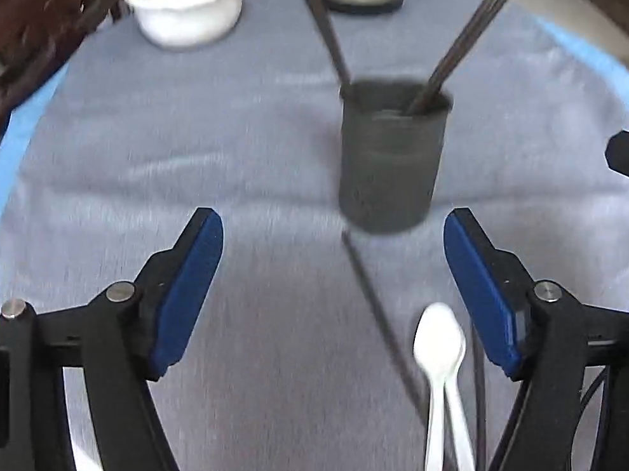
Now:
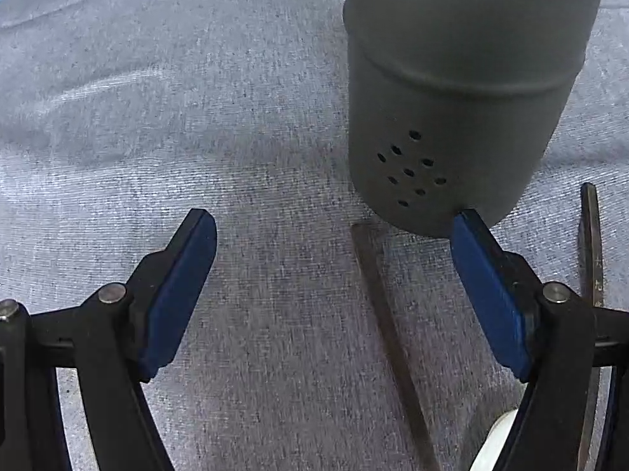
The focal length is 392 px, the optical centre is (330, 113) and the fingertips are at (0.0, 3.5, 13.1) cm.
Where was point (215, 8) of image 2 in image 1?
[250, 118]
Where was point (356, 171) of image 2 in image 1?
[343, 206]
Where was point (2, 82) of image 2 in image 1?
[87, 151]
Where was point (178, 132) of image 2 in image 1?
[241, 190]
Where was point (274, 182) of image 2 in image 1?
[299, 215]
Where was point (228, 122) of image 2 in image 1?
[269, 185]
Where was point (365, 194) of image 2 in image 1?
[350, 218]
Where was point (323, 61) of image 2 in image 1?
[320, 153]
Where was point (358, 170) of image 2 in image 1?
[345, 205]
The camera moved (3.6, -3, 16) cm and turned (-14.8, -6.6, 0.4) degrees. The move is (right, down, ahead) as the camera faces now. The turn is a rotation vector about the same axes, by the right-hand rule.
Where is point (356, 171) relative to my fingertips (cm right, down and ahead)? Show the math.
In image 1: (343, 206)
Lens distortion: small
With the camera's turn undone = (343, 206) rotated by (14.8, 6.6, -0.4) degrees = (388, 103)
Shift in y = 103 - 171 = -68 px
Pixels from centre = 103 - 113 = -10 px
Depth = (focal length * move down - pixels from centre * move ahead) / shift = (392 * (-3) - (-10) * 16) / (-68) = (-1176 - (-160)) / (-68) = -1016 / (-68) = 14.9 cm
Right of the camera = (x - centre x) * depth / focal length = (356 - 330) * 14.9 / 392 = 1.0 cm
Down from the camera = (y - centre y) * depth / focal length = (171 - 113) * 14.9 / 392 = 2.2 cm
From the fingertips = (right, down, depth) - fingertips = (1.0, 2.2, 14.9) - (0.0, 3.5, 13.1) = (1.0, -1.3, 1.8) cm
Between the fingers? no
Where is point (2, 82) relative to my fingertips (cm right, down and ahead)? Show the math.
In image 1: (87, 151)
Lens distortion: too large to triangulate
Depth by eye ~ 21.7 cm
Right of the camera ~ -24.7 cm
Down from the camera ~ -2.4 cm
From the fingertips = (right, down, depth) - fingertips = (-24.7, -2.4, 21.7) - (0.0, 3.5, 13.1) = (-24.7, -5.9, 8.6) cm
Between the fingers? no
